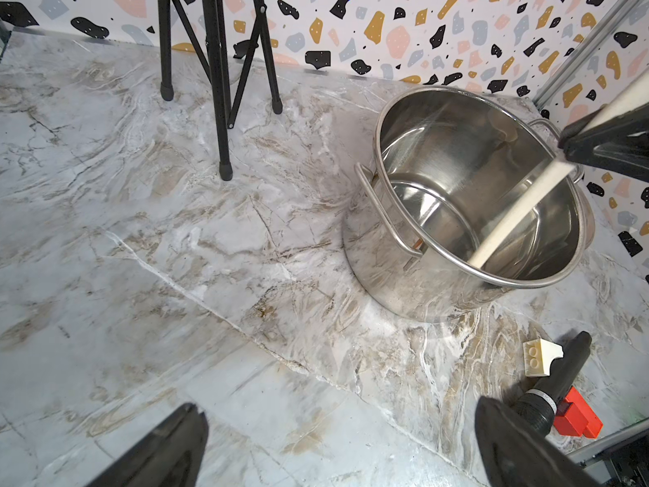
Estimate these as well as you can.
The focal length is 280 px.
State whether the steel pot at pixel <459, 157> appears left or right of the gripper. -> Right.
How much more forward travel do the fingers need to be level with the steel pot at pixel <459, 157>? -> Roughly 39.8 centimeters.
